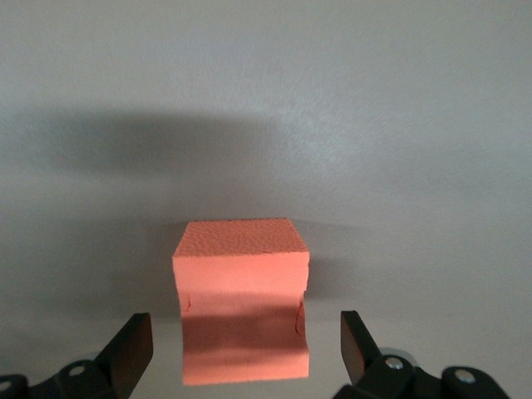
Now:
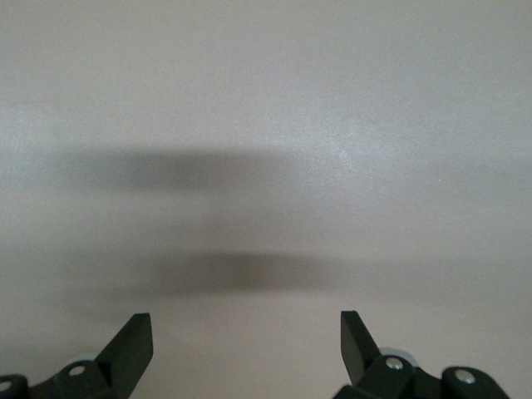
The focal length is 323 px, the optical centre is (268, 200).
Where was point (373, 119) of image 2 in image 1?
[308, 110]
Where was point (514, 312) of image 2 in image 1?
[463, 346]
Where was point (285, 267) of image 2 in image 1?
hidden
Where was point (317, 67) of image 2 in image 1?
[234, 33]
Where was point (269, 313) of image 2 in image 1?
[170, 355]
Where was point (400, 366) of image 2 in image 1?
on the gripper
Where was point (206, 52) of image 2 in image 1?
out of view
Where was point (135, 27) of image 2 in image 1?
out of view
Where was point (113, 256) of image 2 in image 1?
out of view
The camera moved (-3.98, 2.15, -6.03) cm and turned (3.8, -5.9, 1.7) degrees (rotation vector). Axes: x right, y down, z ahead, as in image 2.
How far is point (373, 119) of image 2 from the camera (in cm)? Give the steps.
In image 1: (308, 110)
Lens distortion: small
Without the rotation = (308, 110) rotated by (-3.8, 5.9, -1.7) degrees = (339, 130)
Shift in x = 339 - 373 = -34 px
Pixels from centre = 339 - 268 = 71 px
Depth = (focal length * move right - pixels from centre * move ahead) / shift = (323 * (-3.98) - 71 * (-6.03)) / (-34) = (-1285.54 - (-428.13)) / (-34) = -857.41 / (-34) = 25.2 cm
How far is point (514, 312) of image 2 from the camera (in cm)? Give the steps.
In image 1: (463, 346)
Lens distortion: small
Without the rotation = (463, 346) rotated by (-3.8, 5.9, -1.7) degrees = (525, 378)
Shift in y = 378 - 312 = 66 px
Pixels from centre = 378 - 200 = 178 px
Depth = (focal length * move down - pixels from centre * move ahead) / shift = (323 * 2.15 - 178 * (-6.03)) / 66 = (694.45 - (-1073.34)) / 66 = 1767.79 / 66 = 26.8 cm
